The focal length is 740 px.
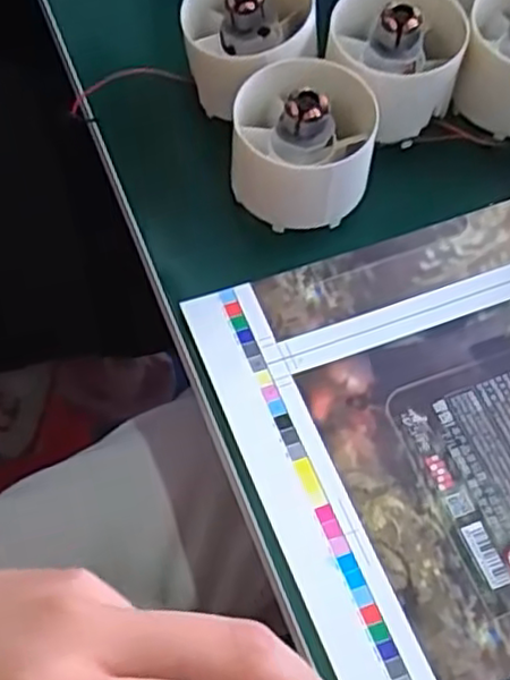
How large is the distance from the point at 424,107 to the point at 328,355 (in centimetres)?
10.8

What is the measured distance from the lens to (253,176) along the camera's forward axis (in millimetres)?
288

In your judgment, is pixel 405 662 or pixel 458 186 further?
pixel 458 186

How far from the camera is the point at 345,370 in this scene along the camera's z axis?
27.0 centimetres

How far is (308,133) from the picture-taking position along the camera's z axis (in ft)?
0.93

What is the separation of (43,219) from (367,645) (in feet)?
1.29

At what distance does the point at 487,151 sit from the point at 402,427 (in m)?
0.13

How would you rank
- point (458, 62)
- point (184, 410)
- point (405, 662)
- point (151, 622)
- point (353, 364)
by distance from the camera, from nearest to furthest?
point (151, 622) < point (405, 662) < point (353, 364) < point (458, 62) < point (184, 410)

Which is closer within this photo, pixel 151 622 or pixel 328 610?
pixel 151 622

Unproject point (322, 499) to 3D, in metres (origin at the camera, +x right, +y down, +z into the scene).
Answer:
(0.023, 0.054, 0.245)

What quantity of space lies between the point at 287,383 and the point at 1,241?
0.33 meters

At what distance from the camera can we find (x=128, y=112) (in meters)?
0.33

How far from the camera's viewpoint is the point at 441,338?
27.9cm

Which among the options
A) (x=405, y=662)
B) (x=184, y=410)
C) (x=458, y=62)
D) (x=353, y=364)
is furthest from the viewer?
(x=184, y=410)

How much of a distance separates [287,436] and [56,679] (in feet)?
0.40

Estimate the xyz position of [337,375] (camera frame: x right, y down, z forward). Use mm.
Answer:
(29, 14, 270)

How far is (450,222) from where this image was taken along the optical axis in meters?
0.30

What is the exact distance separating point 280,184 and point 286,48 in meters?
0.06

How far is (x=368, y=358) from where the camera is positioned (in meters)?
0.27

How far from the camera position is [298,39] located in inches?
11.84

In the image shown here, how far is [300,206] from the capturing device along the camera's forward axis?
0.936ft

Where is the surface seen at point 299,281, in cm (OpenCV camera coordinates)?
(1.7, -2.1, 28.8)

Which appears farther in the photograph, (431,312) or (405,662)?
(431,312)
